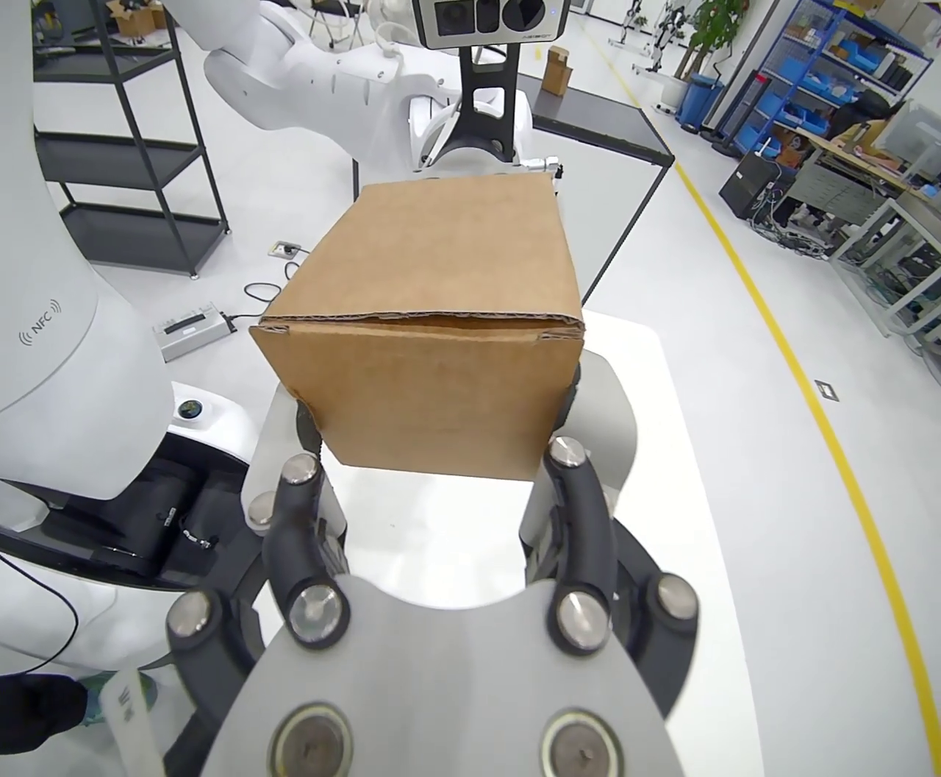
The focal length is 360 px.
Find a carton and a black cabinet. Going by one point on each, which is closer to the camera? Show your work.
Carton: pixel (426, 366), depth ≈ 9.6 cm
Black cabinet: pixel (604, 134), depth ≈ 74.7 cm
Comparison: 9.6 < 74.7
Closer to the camera: carton
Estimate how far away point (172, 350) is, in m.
1.10
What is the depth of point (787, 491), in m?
1.35
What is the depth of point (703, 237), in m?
2.45
